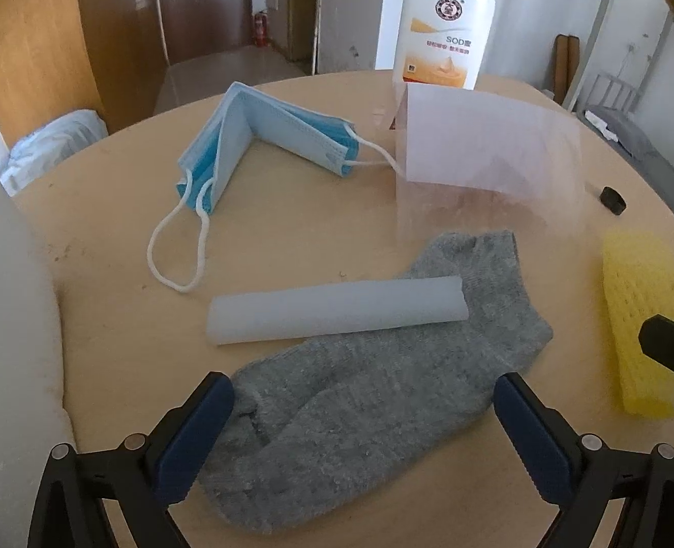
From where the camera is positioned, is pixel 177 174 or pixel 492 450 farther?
pixel 177 174

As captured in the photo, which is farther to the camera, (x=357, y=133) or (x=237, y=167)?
(x=357, y=133)

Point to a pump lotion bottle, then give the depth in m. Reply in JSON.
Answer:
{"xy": [441, 27], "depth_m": 0.193}

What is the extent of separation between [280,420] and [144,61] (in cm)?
267.4

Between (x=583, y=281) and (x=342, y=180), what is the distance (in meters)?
0.164

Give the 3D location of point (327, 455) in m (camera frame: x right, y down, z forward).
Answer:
(-0.004, 0.063, 0.096)

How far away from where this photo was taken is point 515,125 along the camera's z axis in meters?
0.149

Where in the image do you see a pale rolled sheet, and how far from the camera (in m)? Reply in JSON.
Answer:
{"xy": [335, 309], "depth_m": 0.124}

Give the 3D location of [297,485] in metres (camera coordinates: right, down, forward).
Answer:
(-0.015, 0.071, 0.089)

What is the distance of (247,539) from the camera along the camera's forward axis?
8.0 cm

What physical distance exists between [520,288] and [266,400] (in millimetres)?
121

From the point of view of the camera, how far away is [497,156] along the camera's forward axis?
0.496 feet

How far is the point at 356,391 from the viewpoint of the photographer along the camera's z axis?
0.109 metres

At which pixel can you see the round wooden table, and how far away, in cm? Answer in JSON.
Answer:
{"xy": [309, 530], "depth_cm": 8.4}

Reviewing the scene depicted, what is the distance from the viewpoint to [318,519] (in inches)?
3.41

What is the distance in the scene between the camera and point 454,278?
0.423ft

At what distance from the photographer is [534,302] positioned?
0.456ft

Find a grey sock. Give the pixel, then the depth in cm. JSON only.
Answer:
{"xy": [375, 388], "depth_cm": 11.0}

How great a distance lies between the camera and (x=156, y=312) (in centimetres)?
13.3

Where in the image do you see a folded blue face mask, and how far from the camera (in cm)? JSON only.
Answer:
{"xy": [258, 134], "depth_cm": 20.3}

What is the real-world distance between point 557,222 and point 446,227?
92 millimetres
